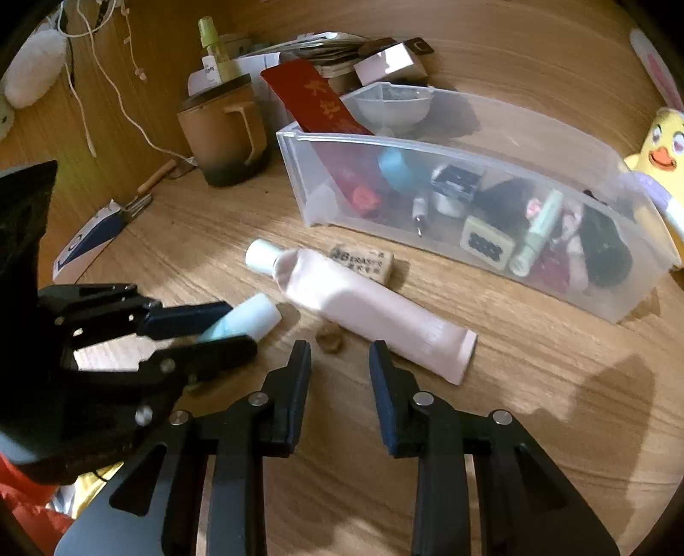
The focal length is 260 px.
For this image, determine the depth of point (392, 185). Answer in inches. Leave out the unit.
5.4

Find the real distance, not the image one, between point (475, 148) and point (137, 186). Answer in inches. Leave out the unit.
19.0

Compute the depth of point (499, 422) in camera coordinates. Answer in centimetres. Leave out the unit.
6.2

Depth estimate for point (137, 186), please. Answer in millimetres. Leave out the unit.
321

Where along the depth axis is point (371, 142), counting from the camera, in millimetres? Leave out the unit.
118

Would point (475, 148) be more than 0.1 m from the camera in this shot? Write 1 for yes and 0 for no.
1

